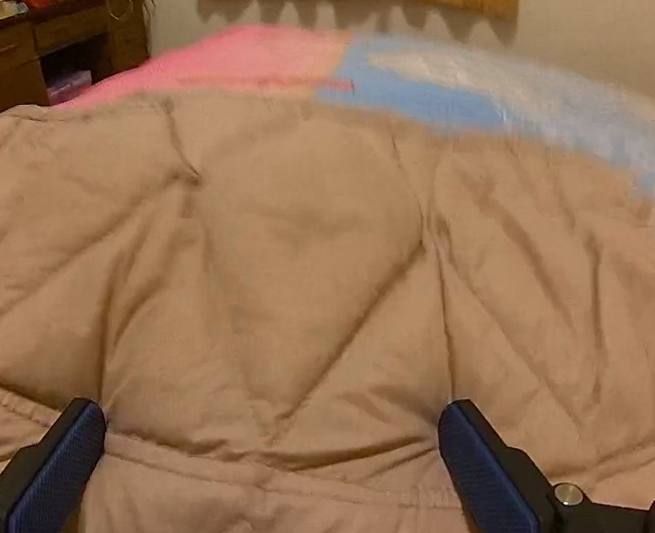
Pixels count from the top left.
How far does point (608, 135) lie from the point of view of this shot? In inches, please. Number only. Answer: 19.6
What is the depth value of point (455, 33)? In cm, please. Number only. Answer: 157.3
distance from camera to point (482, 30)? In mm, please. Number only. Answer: 1535
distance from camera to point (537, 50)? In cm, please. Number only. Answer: 152.1
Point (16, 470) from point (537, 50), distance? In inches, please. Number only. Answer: 80.3
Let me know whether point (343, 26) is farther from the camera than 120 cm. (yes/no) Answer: Yes.
